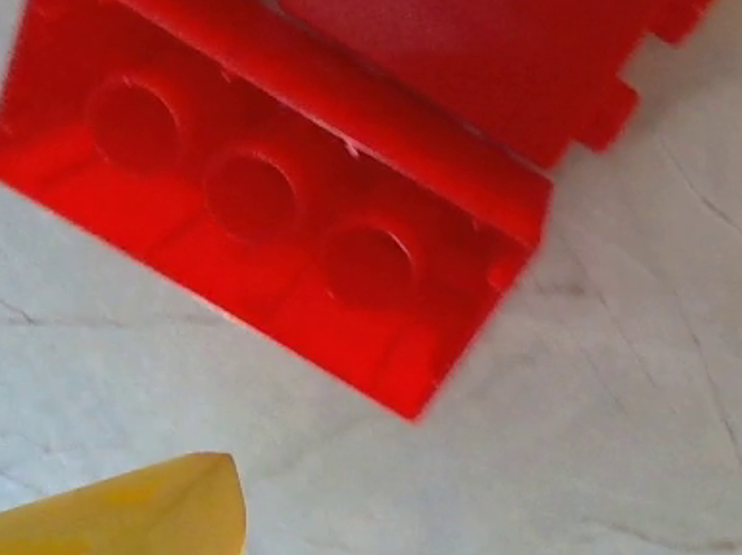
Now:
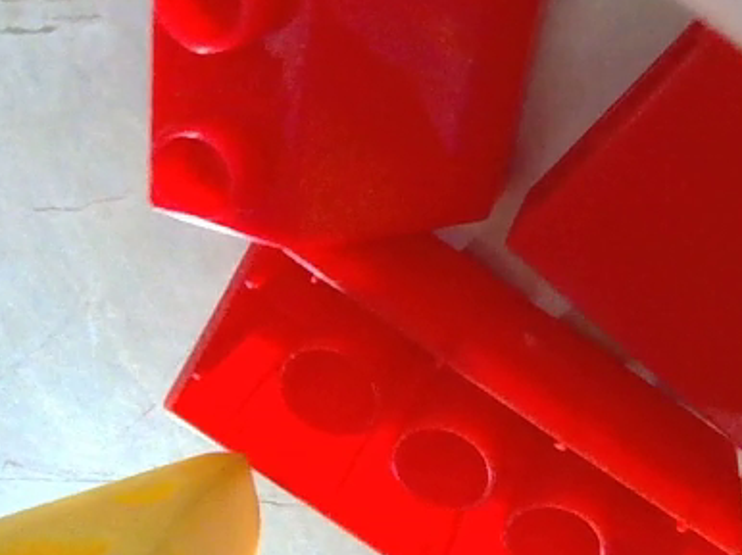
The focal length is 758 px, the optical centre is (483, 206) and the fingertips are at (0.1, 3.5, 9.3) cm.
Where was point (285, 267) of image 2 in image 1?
out of view
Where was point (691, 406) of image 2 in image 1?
[475, 128]
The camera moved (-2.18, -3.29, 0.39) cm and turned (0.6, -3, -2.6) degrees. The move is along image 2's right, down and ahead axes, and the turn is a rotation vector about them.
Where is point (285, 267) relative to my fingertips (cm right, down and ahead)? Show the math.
In image 1: out of view, so can't triangulate
Estimated depth ≈ 8.7 cm
Right of the camera = (x − centre x) × depth / focal length = (285 − 483) × 8.7 / 758 = -2.3 cm
Down from the camera = (y − centre y) × depth / focal length = (267 − 206) × 8.7 / 758 = 0.7 cm
From the fingertips = (right, down, depth) − fingertips = (-2.3, 0.7, 8.7) − (0.1, 3.5, 9.3) = (-2.4, -2.8, -0.6) cm
Would the fingertips close on that exact spot? no
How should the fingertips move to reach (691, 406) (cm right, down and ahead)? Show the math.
In image 1: (475, 128)
Lens distortion: small
Without the rotation = (475, 128) rotated by (-0.6, 3, 2.6) degrees = (518, 137)
Disparity in y = 137 − 406 = -269 px
Pixels from centre = 137 − 206 = -69 px
Depth = (focal length × move down − pixels from centre × move ahead) / disparity = (758 × (-3.29) − (-69) × 0.39) / (-269) = (-2493.82 − (-26.91)) / (-269) = -2466.91 / (-269) = 9.2 cm
Right of the camera = (x − centre x) × depth / focal length = (691 − 483) × 9.2 / 758 = 2.5 cm
Down from the camera = (y − centre y) × depth / focal length = (406 − 206) × 9.2 / 758 = 2.4 cm
From the fingertips = (right, down, depth) − fingertips = (2.5, 2.4, 9.2) − (0.1, 3.5, 9.3) = (2.4, -1.1, -0.1) cm
Would the fingertips close on that exact spot? maybe
